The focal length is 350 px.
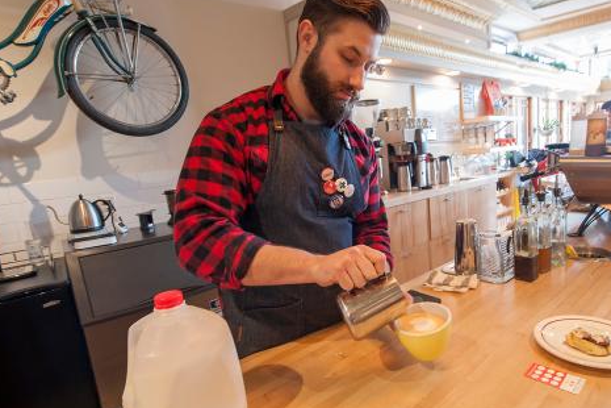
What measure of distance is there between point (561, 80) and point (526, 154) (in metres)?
2.47

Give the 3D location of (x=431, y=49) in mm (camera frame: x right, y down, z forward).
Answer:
(1411, -1705, 3777)

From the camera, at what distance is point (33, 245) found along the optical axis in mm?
2329

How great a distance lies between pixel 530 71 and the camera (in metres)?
5.81

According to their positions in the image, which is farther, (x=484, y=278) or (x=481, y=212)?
(x=481, y=212)

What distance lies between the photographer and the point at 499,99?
5424 mm

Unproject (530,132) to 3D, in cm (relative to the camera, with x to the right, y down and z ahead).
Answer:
(489, -155, 711)

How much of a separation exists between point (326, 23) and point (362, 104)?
2662 mm

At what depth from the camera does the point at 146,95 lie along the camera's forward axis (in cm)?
278

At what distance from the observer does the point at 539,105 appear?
7445 mm

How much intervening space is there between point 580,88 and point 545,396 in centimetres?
1097

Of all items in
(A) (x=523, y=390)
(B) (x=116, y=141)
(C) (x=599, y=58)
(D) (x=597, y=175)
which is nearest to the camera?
(A) (x=523, y=390)

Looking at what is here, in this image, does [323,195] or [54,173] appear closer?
[323,195]

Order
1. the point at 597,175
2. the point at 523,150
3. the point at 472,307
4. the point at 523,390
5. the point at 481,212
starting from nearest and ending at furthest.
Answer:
the point at 523,390, the point at 472,307, the point at 597,175, the point at 481,212, the point at 523,150

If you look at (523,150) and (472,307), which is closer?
(472,307)

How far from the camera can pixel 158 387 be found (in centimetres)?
59

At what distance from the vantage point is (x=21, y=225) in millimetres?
2369

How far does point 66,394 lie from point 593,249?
106 inches

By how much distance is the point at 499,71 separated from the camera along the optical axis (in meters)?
4.98

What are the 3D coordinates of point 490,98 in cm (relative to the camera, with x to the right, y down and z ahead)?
(290, -164, 519)

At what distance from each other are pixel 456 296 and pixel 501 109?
5.41 meters

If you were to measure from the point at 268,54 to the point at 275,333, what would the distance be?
2.73 m

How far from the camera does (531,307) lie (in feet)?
3.35
